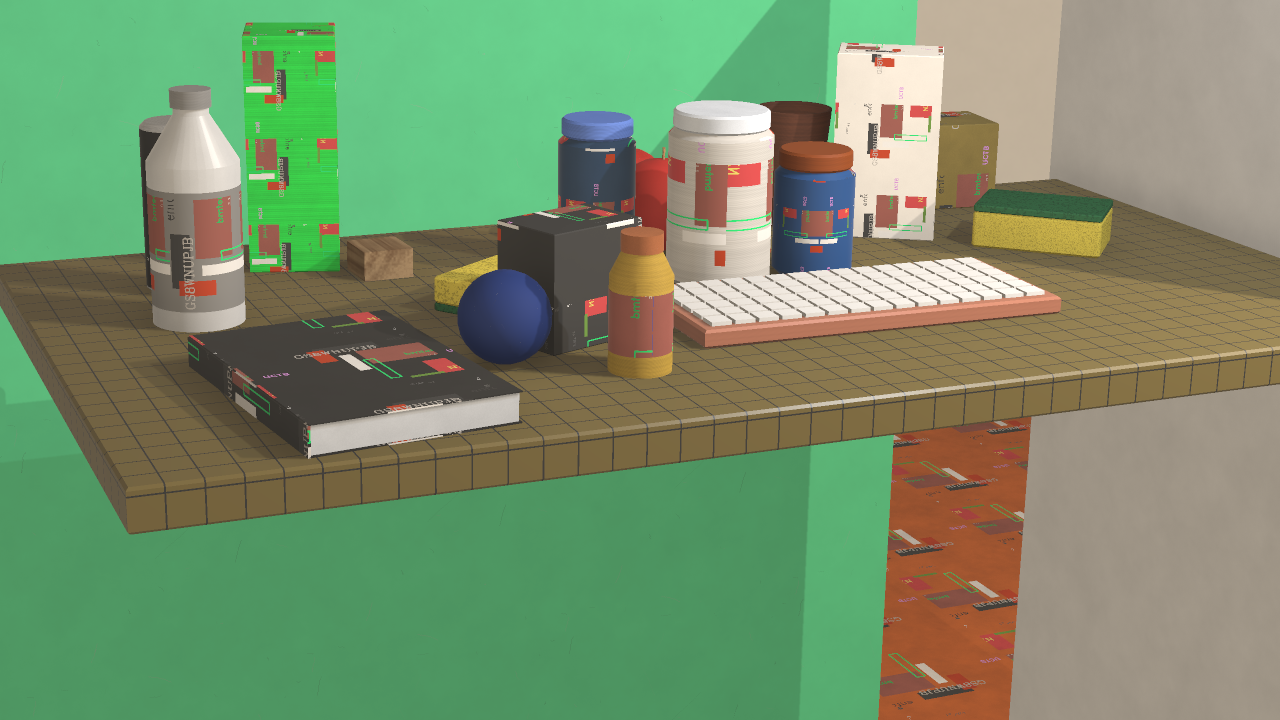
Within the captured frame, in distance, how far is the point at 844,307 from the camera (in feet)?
5.346

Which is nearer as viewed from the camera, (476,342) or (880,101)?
(476,342)

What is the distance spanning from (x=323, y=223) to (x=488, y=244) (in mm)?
167

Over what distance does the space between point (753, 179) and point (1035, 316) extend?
0.797 feet

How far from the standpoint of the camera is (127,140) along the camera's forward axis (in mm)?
2099

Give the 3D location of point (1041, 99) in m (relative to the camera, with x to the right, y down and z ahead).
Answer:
(0.951, -0.617, 5.137)

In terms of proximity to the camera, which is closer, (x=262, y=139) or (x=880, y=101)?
(x=262, y=139)

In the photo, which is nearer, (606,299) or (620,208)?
(606,299)

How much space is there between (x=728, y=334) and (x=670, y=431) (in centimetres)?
17.9

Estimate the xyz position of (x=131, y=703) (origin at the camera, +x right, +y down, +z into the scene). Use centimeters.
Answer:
(-53.0, 35.8, 226.2)

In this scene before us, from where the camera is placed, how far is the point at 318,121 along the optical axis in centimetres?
172.6

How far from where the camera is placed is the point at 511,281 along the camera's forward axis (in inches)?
59.02

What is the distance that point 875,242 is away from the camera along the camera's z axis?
6.208 feet

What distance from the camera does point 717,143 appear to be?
168.3cm

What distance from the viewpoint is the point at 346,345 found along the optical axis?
1.488 metres

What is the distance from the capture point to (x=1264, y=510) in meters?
1.918

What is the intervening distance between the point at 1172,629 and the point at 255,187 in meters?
0.960
